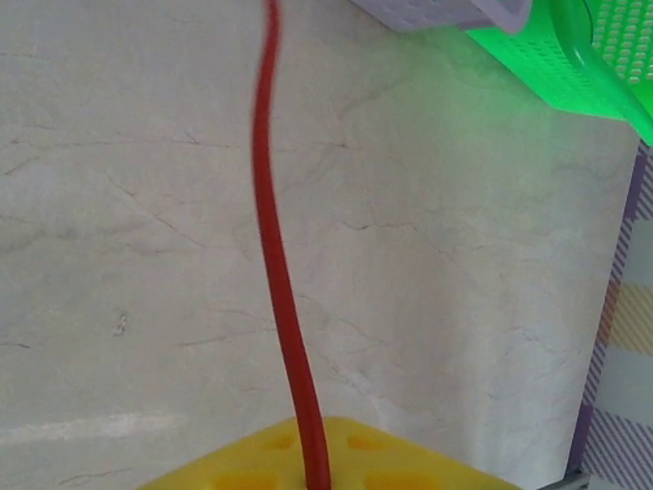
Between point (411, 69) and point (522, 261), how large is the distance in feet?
0.74

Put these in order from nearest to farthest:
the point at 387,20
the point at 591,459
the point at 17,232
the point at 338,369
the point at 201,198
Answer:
1. the point at 17,232
2. the point at 201,198
3. the point at 387,20
4. the point at 338,369
5. the point at 591,459

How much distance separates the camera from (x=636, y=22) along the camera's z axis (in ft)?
1.47

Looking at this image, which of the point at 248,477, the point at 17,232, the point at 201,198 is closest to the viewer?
the point at 248,477

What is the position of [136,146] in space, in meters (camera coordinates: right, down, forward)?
(-0.083, -0.043, 0.222)

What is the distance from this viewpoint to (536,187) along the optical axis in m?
0.47

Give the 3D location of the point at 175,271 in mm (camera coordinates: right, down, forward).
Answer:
(-72, 13, 243)

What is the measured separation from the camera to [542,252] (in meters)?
0.50

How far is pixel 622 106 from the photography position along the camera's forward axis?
0.33m

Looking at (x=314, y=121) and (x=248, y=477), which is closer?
(x=248, y=477)

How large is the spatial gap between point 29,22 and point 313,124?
0.471ft

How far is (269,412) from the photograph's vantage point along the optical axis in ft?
0.97

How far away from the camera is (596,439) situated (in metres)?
0.69

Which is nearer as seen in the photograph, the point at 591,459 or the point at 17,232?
the point at 17,232

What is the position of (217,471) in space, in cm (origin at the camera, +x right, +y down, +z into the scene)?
(-1.5, 3.1, 7.0)

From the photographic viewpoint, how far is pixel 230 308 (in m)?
0.27

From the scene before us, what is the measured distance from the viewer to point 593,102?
15.21 inches

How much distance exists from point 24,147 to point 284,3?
0.478 feet

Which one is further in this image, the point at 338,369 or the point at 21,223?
the point at 338,369

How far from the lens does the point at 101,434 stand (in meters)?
0.23

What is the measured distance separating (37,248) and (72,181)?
0.03 m

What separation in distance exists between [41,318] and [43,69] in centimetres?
9.9

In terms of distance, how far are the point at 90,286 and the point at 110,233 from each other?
24 mm
